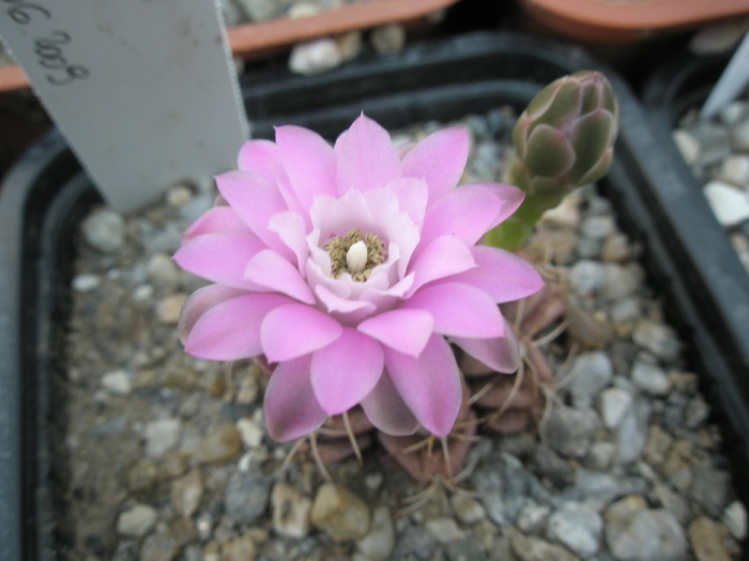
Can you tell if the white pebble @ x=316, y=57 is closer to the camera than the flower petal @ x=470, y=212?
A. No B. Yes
A. No

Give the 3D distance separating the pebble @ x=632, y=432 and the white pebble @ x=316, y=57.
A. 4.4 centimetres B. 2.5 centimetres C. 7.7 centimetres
C. 7.7 centimetres

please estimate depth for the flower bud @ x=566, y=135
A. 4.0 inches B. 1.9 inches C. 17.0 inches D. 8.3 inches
A. 4.0 inches

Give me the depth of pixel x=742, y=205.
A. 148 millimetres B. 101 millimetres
A. 148 millimetres

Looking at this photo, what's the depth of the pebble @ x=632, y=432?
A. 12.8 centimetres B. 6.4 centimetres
A. 12.8 centimetres

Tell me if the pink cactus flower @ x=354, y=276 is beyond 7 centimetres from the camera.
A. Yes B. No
A. Yes

